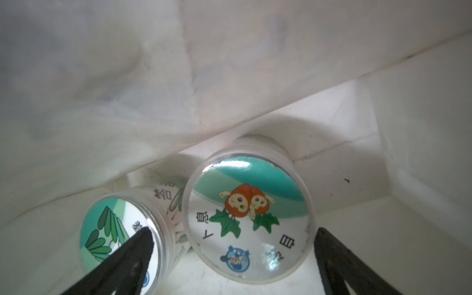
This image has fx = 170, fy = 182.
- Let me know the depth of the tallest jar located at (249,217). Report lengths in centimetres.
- It's 10.6 cm away.
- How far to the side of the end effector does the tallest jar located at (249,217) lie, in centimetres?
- Should be 1.0 cm right.
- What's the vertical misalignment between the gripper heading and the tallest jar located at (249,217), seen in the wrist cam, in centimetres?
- Shift 0.2 cm up to line up.
